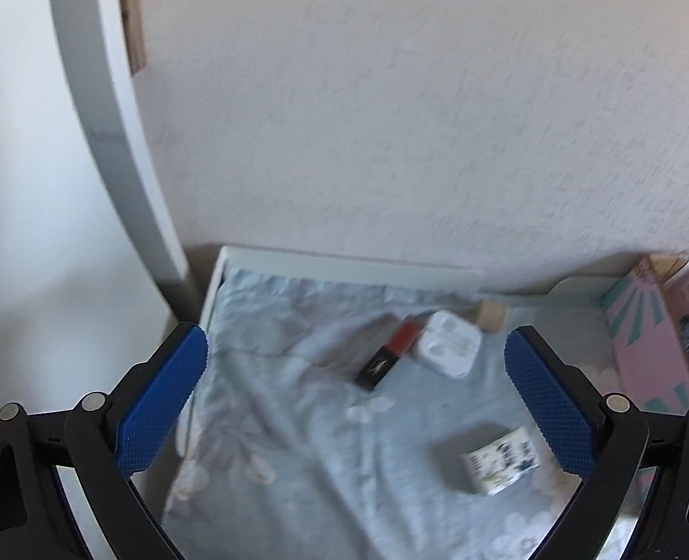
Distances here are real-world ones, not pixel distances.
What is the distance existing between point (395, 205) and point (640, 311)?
34.2 cm

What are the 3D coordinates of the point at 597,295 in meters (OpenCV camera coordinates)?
(0.334, 0.030, 0.387)

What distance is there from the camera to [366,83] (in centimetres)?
20.1

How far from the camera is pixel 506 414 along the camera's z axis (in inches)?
11.60

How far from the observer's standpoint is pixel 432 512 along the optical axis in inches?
9.63

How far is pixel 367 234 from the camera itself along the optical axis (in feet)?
1.025

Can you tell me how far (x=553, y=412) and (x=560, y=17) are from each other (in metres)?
0.233

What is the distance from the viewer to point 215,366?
0.982 ft

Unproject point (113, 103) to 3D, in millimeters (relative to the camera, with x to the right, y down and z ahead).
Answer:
(-139, -99, 159)

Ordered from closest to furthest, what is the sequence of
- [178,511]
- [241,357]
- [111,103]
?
[111,103]
[178,511]
[241,357]

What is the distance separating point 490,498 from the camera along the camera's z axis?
25.1 centimetres

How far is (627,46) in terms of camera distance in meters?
0.156

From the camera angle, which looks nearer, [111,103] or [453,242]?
[111,103]

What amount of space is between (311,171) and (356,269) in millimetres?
120

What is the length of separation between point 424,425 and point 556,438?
238 mm

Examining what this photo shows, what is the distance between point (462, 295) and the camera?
36.6 centimetres

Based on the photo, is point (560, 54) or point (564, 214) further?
point (564, 214)

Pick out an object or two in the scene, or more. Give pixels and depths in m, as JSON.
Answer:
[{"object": "small tan block", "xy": [491, 317], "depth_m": 0.343}]
